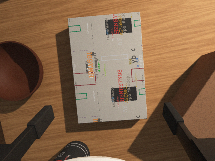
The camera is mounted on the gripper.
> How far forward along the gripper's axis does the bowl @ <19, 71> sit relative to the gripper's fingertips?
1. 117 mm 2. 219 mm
2.
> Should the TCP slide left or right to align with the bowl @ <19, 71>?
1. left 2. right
1.
